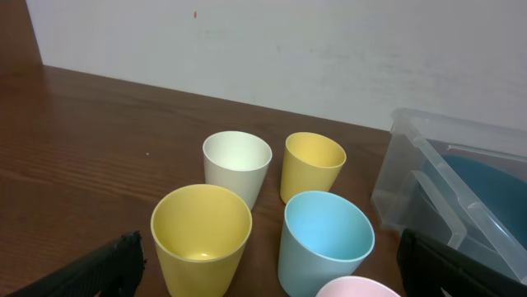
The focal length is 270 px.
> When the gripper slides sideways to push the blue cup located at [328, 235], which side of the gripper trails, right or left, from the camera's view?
left
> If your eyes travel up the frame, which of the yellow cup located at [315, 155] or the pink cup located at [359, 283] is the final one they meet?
the yellow cup
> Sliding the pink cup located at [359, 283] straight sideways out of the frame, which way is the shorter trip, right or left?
right
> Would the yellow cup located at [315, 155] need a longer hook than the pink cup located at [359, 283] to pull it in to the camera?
yes
